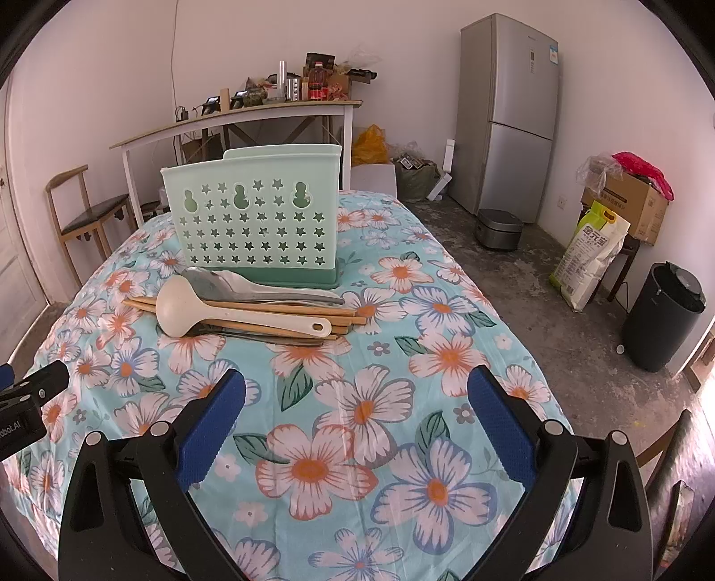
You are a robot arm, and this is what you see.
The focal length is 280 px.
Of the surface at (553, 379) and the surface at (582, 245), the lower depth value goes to the surface at (553, 379).
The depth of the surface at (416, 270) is 313 millimeters.
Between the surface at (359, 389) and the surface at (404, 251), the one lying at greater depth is the surface at (404, 251).
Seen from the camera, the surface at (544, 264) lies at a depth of 1402 millimeters.
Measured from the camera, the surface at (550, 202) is 1698 millimeters away.
